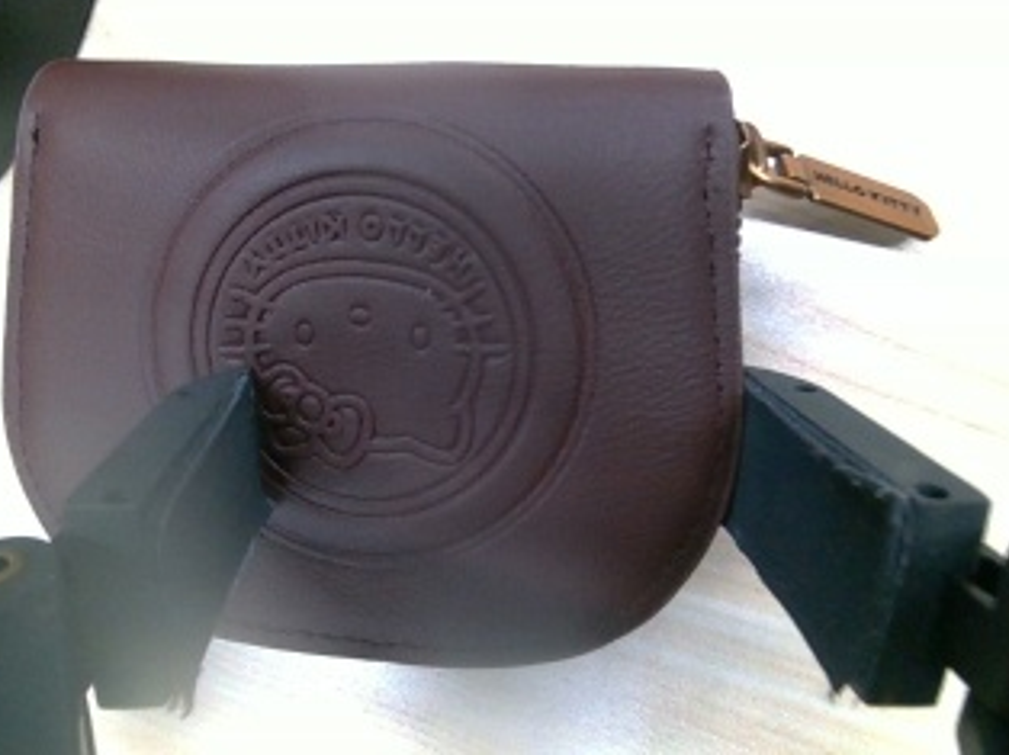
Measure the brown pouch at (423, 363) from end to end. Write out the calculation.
Real span ~ 10.3 cm
Edges: (7, 361), (740, 366)
Span in the image = sqrt((740 - 7)**2 + (366 - 361)**2) = 733 px
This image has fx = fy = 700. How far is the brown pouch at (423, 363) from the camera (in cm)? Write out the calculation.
Depth = focal length * real span / span in the image = 700 * 10.3 / 733 = 9.8 cm
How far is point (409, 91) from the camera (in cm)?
9.1
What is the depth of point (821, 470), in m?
0.070
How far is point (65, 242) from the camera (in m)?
0.098
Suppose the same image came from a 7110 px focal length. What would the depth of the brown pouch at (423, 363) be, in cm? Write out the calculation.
Depth = focal length * real span / span in the image = 7110 * 10.3 / 733 = 99.9 cm
